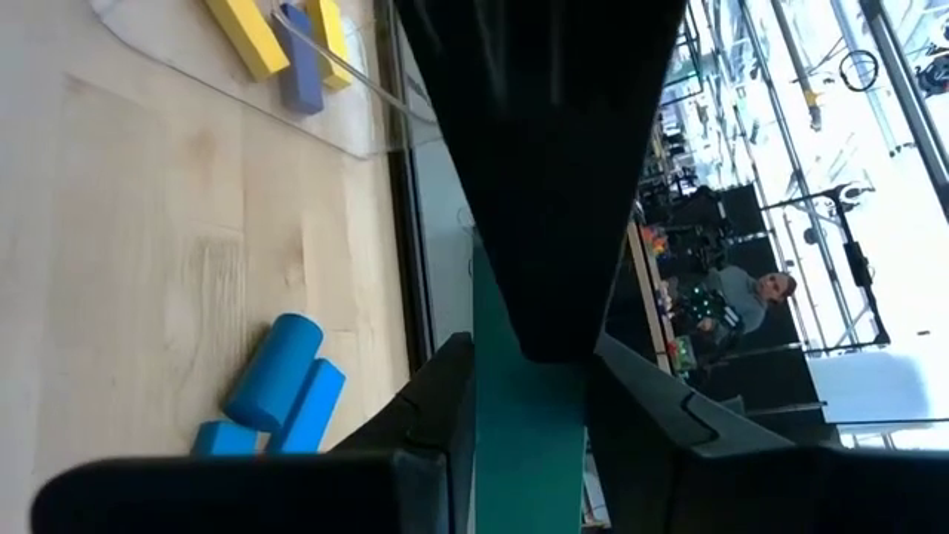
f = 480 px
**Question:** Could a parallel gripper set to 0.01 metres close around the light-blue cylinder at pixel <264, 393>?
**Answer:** Nope

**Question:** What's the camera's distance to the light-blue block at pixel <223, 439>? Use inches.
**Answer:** 9.3 inches

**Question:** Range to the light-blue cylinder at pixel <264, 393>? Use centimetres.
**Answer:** 24.8 centimetres

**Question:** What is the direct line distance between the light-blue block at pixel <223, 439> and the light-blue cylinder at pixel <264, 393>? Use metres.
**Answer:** 0.028 metres

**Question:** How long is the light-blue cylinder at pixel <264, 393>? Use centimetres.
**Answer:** 6.6 centimetres

